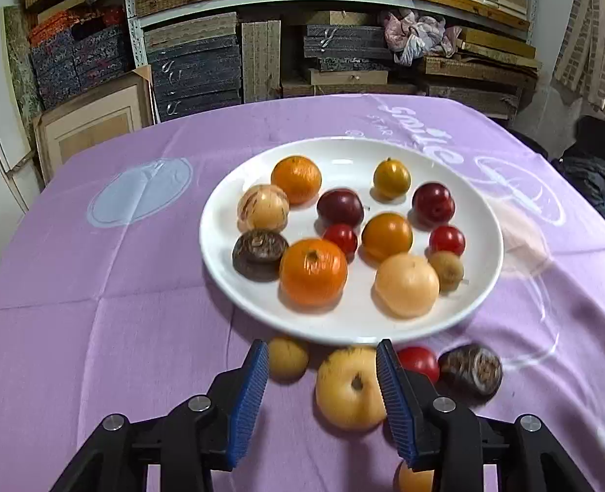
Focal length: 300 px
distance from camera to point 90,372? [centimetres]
Point 90,372 sits about 17.7 centimetres away.

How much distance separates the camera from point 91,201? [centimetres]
35.6 centimetres or so.

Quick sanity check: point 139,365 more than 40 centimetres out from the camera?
nope

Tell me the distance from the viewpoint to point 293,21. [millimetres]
1078 millimetres from the camera.

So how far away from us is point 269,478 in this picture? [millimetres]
Point 269,478 sits about 132 millimetres away.

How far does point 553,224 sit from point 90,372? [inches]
About 20.2 inches apart.

